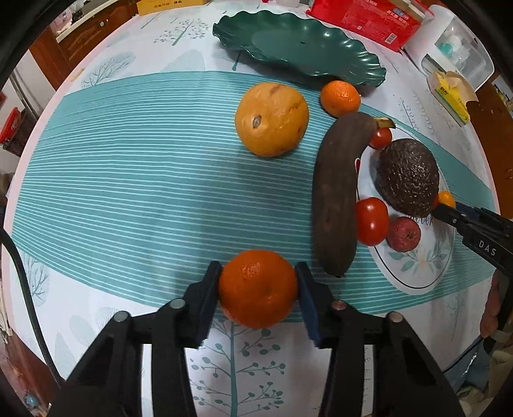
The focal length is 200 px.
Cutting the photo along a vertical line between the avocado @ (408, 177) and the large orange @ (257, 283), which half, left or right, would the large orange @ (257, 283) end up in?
Left.
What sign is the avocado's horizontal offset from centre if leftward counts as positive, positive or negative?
Negative.
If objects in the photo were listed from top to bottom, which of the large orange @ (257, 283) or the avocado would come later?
The large orange.
